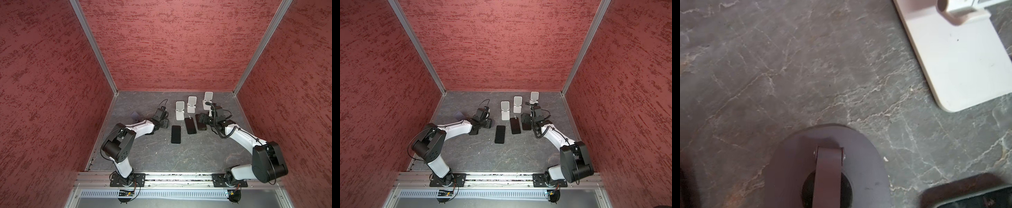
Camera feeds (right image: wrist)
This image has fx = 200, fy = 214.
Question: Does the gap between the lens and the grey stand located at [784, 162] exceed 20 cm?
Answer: No

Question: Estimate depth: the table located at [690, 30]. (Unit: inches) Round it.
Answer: 6 in

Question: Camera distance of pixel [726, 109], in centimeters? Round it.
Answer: 14 cm

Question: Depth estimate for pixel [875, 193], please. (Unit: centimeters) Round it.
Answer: 14 cm

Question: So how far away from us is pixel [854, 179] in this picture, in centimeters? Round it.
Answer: 14 cm

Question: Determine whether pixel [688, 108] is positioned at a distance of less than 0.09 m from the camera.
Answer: No

